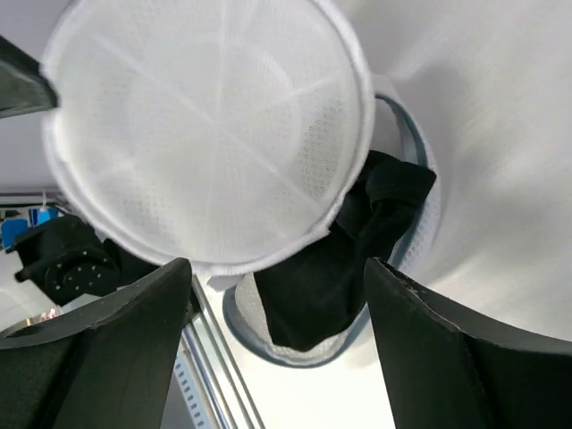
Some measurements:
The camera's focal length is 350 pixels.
[request] What's the distance from my viewpoint to pixel (193, 173)?
[reply] 196 millimetres
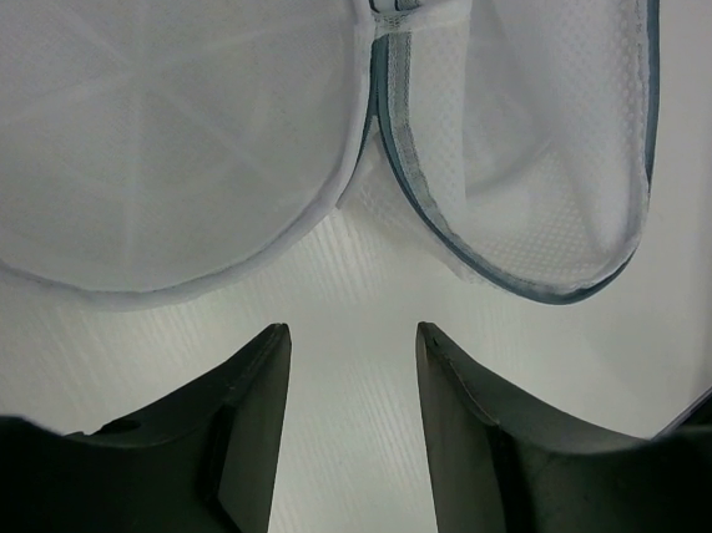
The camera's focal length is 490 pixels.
[request] What's the distance from my viewpoint to pixel (570, 389)?
[reply] 386 millimetres
